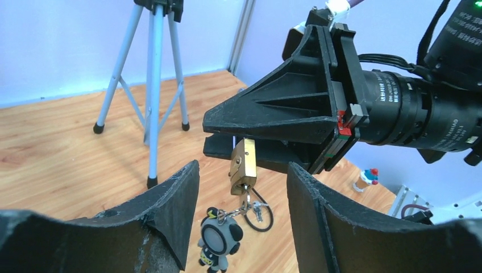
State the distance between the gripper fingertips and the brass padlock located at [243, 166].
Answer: 0.7 cm.
